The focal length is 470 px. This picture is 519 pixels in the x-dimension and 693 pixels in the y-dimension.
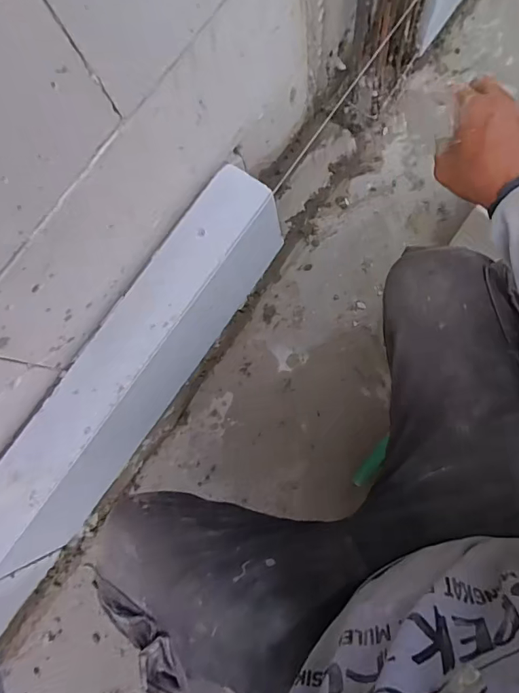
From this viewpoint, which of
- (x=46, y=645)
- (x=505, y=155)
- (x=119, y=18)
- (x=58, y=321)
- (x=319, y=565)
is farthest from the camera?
(x=46, y=645)

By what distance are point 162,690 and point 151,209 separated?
0.54 meters

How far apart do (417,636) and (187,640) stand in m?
0.28

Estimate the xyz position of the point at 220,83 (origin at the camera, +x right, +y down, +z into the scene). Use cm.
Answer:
(-4.1, -31.0, 55.4)

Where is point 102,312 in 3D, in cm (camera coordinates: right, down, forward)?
(-19.9, -4.5, 63.5)

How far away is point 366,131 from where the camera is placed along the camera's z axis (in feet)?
2.76

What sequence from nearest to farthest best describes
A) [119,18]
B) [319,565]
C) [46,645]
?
[119,18], [319,565], [46,645]

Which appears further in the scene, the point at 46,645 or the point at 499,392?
the point at 46,645

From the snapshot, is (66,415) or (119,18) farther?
(66,415)

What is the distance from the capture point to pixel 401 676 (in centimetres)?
25.6

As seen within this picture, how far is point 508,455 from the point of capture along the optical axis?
16.28 inches

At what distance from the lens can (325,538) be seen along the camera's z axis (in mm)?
489

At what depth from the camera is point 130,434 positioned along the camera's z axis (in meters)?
0.74

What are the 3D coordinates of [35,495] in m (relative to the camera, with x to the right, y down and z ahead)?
(-0.269, 0.183, 0.607)

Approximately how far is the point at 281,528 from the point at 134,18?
519 mm

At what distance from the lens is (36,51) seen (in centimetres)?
35.3

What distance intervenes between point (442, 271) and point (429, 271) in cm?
1.2

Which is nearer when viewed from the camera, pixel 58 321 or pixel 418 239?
pixel 58 321

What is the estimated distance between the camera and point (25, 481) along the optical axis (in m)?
0.61

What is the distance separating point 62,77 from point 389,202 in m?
0.60

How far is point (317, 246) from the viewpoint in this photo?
83.1 cm

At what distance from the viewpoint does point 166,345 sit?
618 mm

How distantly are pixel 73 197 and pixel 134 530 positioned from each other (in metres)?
0.37
